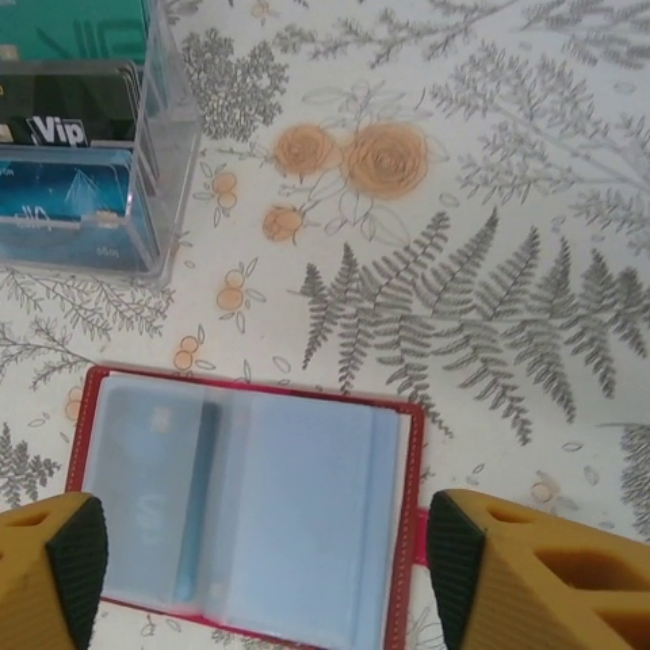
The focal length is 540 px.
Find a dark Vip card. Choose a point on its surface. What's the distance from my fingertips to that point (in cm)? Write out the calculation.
Where the fingertips would meet: at (267, 518), depth ≈ 9.4 cm
Dark Vip card: at (29, 102), depth ≈ 24.2 cm
Forward = object depth - fingertip depth = 24.2 - 9.4 = 14.8 cm
Right of the fingertips ≈ -10.8 cm
Down from the fingertips ≈ -13.6 cm
Total distance = √(forward² + right² + down²) = √(14.8² + (-10.8)² + (-13.6)²) = 22.8 cm
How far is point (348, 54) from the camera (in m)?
0.270
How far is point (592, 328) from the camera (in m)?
0.217
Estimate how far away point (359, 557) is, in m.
0.213
